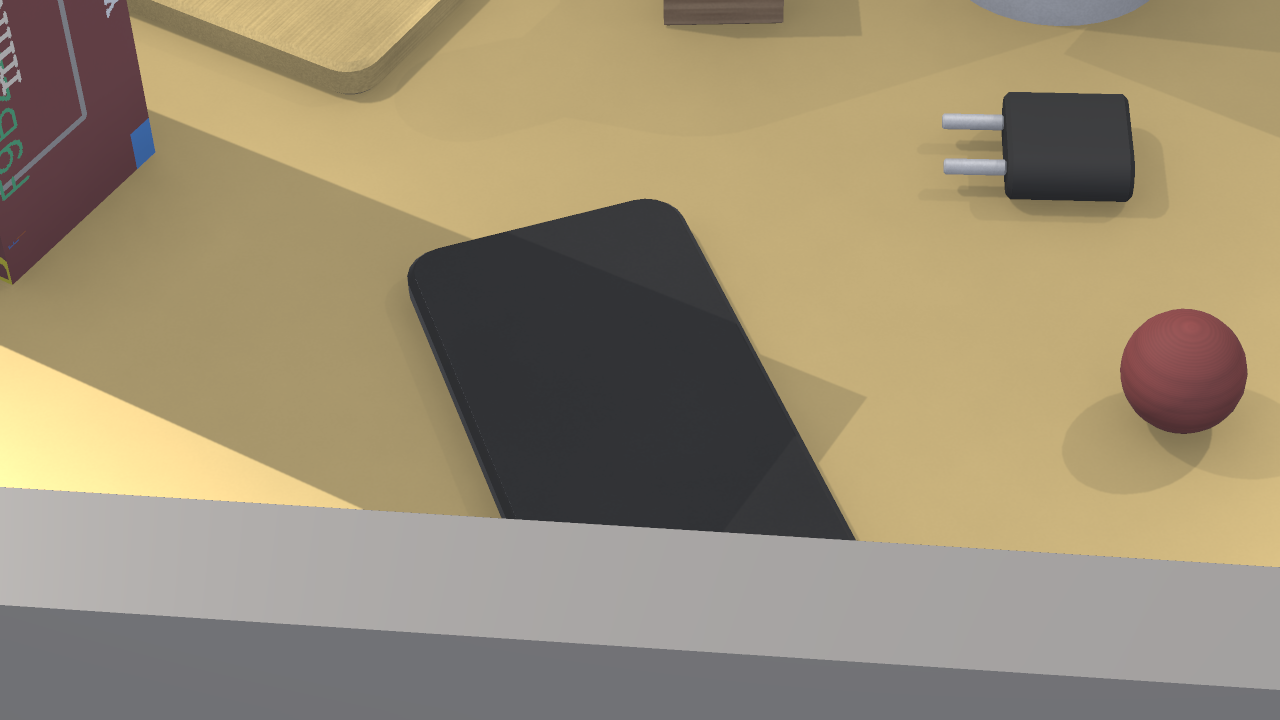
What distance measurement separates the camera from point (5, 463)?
690 mm

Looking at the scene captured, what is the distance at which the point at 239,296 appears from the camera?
0.732 metres

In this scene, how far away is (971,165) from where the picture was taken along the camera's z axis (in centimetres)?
74.9

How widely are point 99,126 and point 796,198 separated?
19.1 centimetres

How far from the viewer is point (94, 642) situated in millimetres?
356

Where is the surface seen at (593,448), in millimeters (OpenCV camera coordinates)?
(-12, 22, 679)

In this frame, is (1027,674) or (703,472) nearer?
(1027,674)

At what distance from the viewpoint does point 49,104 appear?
721mm

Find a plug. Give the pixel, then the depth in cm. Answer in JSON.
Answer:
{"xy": [1056, 146], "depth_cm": 74.5}

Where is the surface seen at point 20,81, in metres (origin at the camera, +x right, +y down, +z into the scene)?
(-0.159, -0.072, 0.706)

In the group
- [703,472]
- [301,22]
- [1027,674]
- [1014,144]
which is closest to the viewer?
[1027,674]

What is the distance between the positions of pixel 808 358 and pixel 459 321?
0.091 meters

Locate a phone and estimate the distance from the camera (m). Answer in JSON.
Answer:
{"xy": [615, 380], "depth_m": 0.695}

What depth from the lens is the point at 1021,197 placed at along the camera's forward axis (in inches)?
29.42

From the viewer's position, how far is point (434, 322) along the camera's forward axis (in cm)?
71.1

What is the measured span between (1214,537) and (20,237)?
32.0 centimetres

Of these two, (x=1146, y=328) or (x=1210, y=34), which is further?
(x=1210, y=34)

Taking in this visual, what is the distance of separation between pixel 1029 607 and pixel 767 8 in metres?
0.475

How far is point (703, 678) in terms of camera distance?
348 millimetres
